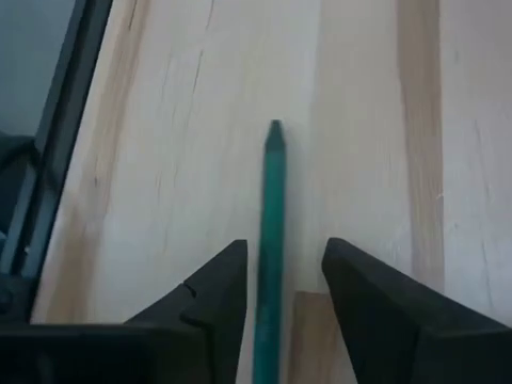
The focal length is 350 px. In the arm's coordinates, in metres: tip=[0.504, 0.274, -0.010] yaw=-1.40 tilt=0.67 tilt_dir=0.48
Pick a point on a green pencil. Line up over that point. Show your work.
Green pencil: pixel (270, 223)
Where the gripper would land: (290, 253)
Error right in the image ≈ -0.004 m
Error up in the image ≈ 0.008 m
Image right, in the arm's axes = (cos(yaw), sin(yaw)) = (cos(-1.40), sin(-1.40)) = (0.170, -0.985)
Image up, in the arm's axes = (-sin(yaw), cos(yaw)) = (0.985, 0.170)
Move = error right · image right + error up · image up = -0.004 · (0.170, -0.985) + 0.008 · (0.985, 0.170) = (0.007, 0.005) m
Goal = tip + move = (0.504, 0.274) + (0.007, 0.005) = (0.511, 0.279) m
Distance to move = √(0.007² + 0.005²) = 0.009 m
Lined up before the move (within 0.02 m)? 0.009 < 0.02, so yes
